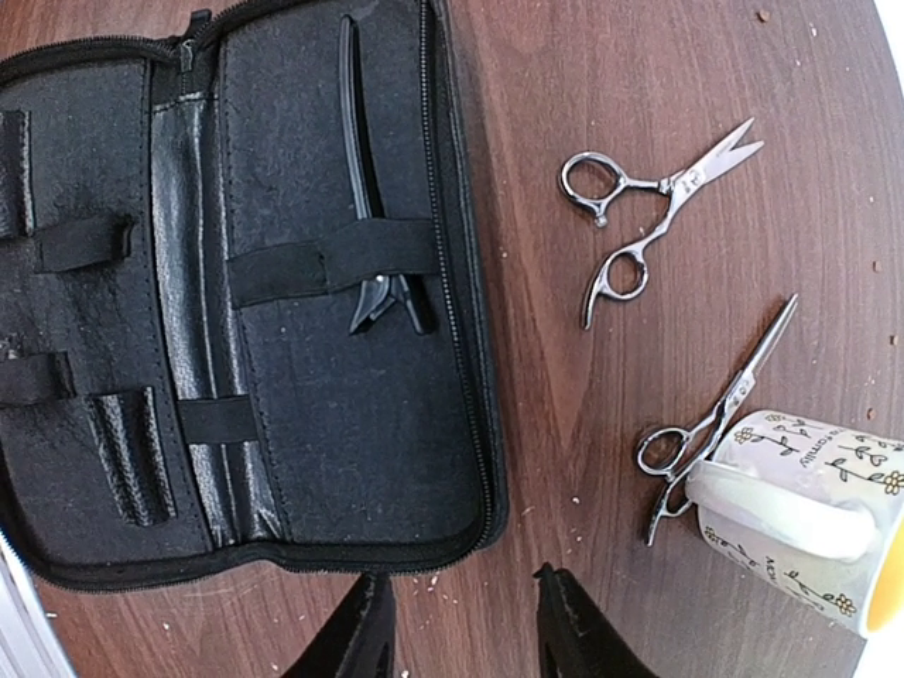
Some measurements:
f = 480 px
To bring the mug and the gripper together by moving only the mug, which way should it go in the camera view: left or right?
left

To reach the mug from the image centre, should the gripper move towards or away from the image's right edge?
towards

